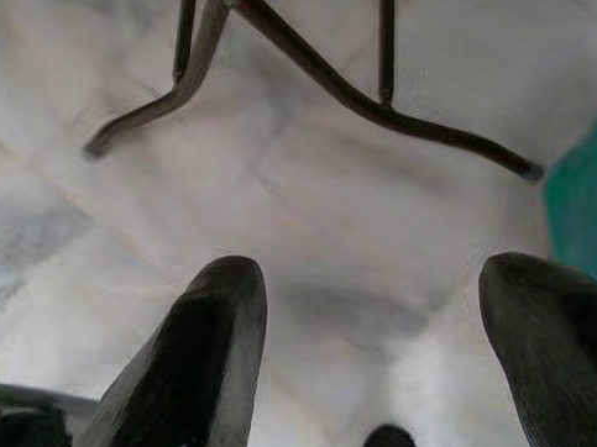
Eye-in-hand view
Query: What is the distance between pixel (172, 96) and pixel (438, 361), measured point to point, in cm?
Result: 45.6 cm
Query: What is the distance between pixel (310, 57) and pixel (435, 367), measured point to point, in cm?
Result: 40.2 cm
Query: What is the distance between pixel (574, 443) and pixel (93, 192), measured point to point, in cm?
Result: 79.3 cm
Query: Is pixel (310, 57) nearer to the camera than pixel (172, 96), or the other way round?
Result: pixel (310, 57)
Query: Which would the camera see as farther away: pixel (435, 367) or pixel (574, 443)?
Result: pixel (435, 367)
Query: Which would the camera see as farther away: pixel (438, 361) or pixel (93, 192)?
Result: pixel (93, 192)
